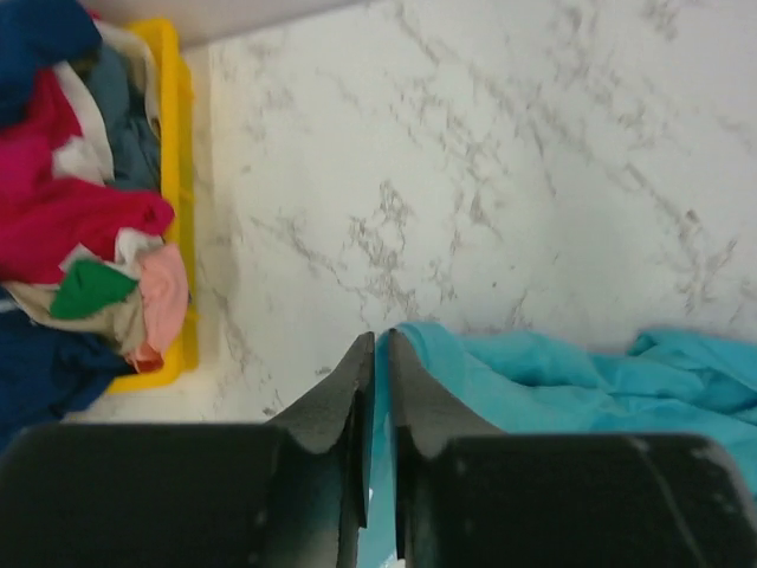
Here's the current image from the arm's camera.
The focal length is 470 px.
Which way, and how far, should the hand shift sideways to be centered on the teal cloth @ (679, 381)? Report lengths in mm. Just the number. Count right as positive.
Answer:
+231
How far must you still advance to be level with the teal cloth @ (679, 381)? Report lengths in mm. Just the number.
Answer:
89
